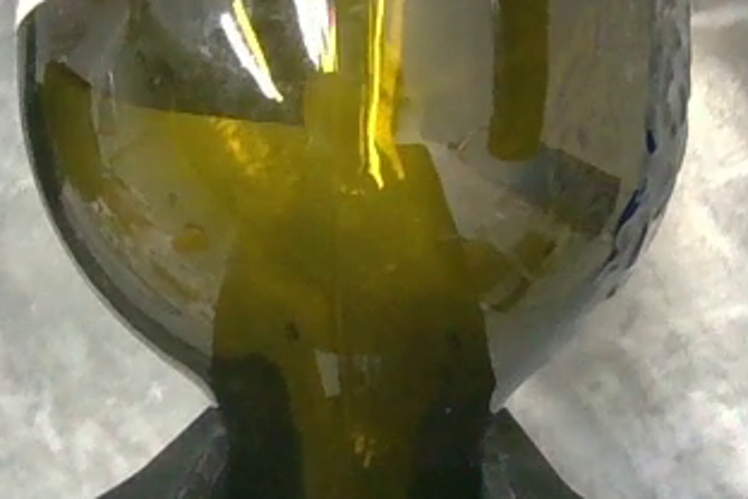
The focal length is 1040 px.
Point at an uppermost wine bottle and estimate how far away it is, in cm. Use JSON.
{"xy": [353, 5], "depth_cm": 8.8}
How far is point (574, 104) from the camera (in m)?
0.098
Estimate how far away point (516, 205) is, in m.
0.097
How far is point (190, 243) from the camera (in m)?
0.099
